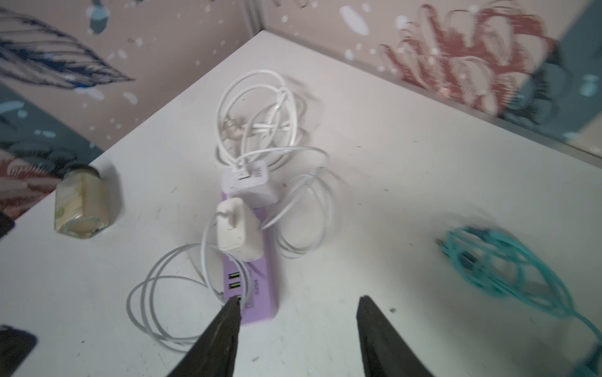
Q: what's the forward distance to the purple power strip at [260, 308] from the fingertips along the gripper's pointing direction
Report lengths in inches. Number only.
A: 3.0
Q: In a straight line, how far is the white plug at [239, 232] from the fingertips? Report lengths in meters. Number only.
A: 0.111
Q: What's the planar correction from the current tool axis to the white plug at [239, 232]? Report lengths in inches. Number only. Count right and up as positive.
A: (-2.2, -1.3)
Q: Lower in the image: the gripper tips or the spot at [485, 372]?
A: the spot at [485, 372]
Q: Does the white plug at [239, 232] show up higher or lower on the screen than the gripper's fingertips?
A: higher
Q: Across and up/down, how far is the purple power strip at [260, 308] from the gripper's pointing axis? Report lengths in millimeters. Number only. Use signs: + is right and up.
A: (-41, -111)
